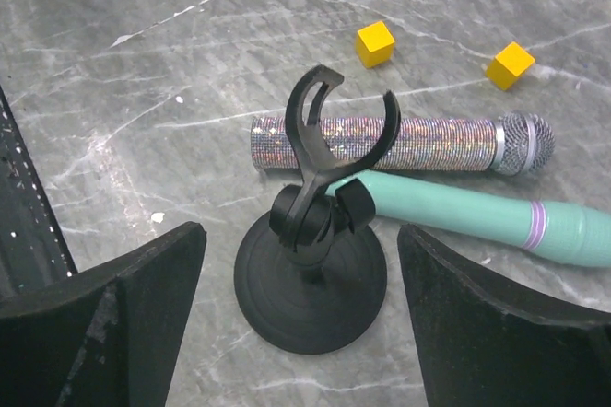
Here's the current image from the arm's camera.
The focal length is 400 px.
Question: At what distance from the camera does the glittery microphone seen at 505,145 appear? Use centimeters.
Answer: 29.4

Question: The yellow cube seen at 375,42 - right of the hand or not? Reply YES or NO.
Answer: YES

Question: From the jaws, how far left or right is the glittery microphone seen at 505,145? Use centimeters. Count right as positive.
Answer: 14.7

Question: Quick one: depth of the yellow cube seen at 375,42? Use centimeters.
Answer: 34.1

